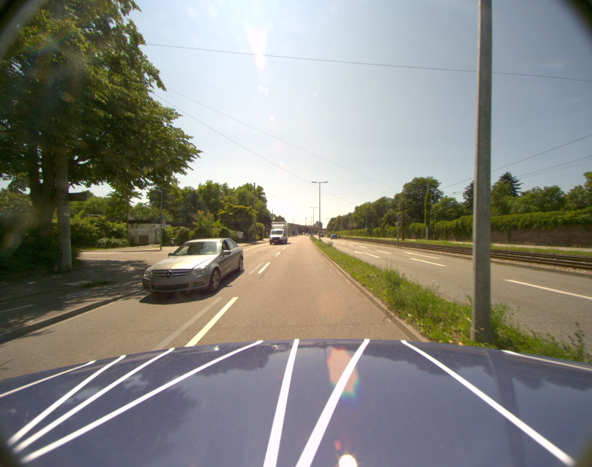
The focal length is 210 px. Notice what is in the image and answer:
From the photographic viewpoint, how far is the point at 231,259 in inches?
288

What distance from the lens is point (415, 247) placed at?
2439 centimetres

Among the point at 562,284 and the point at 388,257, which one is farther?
the point at 388,257

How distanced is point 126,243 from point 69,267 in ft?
64.7

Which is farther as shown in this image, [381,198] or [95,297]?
[381,198]

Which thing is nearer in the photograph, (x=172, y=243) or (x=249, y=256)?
(x=249, y=256)

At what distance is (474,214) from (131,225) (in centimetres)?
3787

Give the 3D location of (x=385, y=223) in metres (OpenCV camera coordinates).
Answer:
(24.91, -3.53, 58.47)

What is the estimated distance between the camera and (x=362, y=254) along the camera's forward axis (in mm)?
16103

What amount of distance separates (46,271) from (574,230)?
35198 mm

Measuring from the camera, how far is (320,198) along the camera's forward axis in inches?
1152

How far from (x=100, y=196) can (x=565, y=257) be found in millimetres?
72591

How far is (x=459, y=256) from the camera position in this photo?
1481 cm

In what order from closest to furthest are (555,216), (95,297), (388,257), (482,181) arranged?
(482,181) < (95,297) < (388,257) < (555,216)

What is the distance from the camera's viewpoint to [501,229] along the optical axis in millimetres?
24188

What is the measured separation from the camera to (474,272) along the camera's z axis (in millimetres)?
2453

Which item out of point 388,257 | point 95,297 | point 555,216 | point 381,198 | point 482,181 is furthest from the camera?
point 381,198

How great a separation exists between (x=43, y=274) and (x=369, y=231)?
238ft

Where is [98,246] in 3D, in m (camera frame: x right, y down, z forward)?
(-21.28, 1.15, 22.30)

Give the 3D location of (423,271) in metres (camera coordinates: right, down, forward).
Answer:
(5.61, 1.58, 9.25)

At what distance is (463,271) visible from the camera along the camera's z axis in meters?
9.11

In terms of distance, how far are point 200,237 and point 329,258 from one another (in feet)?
66.0

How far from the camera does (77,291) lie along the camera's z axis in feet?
21.7
